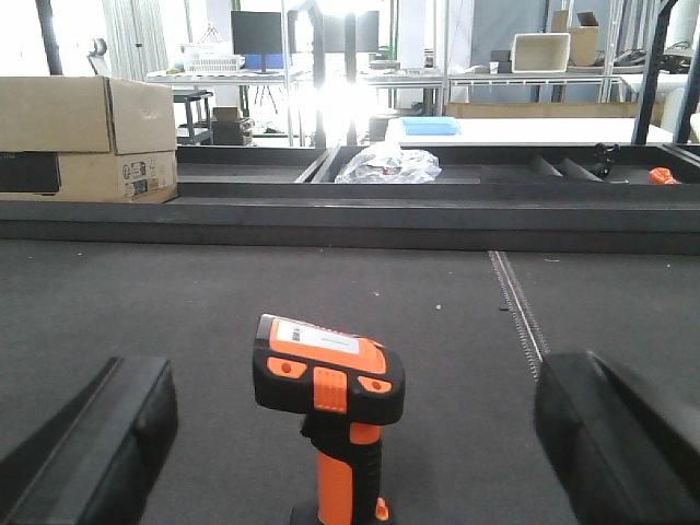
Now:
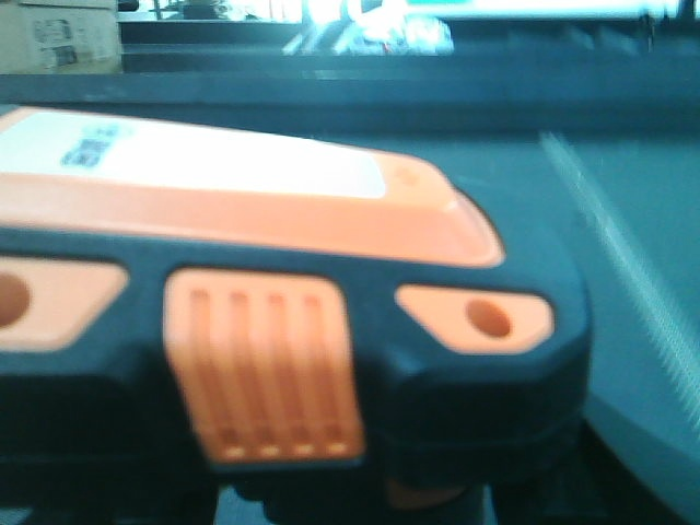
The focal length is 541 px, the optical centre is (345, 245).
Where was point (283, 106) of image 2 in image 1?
[301, 227]
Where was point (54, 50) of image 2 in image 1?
[134, 184]
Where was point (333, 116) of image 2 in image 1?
[337, 234]
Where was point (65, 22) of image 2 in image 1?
[142, 163]
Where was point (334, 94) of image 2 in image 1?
[337, 219]
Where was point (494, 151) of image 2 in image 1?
[454, 262]
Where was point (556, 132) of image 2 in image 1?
[499, 251]
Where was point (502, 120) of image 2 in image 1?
[460, 239]
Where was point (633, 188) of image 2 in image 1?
[547, 291]
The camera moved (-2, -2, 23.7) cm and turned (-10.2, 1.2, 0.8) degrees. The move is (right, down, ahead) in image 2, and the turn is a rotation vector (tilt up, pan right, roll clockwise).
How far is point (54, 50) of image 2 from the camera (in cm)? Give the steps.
In image 1: (134, 184)
Lens distortion: small
Without the rotation = (134, 184) rotated by (10.2, -1.2, -0.8) degrees = (111, 86)
Disparity in x = 111 - 54 = 57 px
Pixels from centre = 111 - 345 = -234 px
Depth = (focal length * move right - pixels from centre * move ahead) / disparity = (541 * (-2) - (-234) * 23.7) / 57 = (-1082 - (-5545.8)) / 57 = 4463.8 / 57 = 78.3 cm
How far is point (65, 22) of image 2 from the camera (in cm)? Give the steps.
In image 1: (142, 163)
Lens distortion: small
Without the rotation = (142, 163) rotated by (10.2, -1.2, -0.8) degrees = (118, 63)
Disparity in x = 118 - 65 = 53 px
Pixels from centre = 118 - 345 = -227 px
Depth = (focal length * move right - pixels from centre * move ahead) / disparity = (541 * (-2) - (-227) * 23.7) / 53 = (-1082 - (-5379.9)) / 53 = 4297.9 / 53 = 81.1 cm
